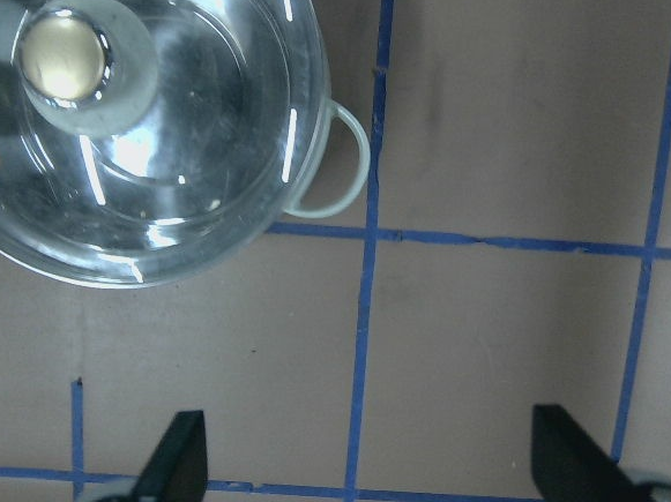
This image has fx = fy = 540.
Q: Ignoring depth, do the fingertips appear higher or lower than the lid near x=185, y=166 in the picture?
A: lower
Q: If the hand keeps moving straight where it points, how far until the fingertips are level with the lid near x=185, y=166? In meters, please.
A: 0.243 meters
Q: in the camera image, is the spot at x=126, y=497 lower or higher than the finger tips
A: lower
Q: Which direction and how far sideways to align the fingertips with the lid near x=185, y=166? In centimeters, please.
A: left by 11.6 centimeters
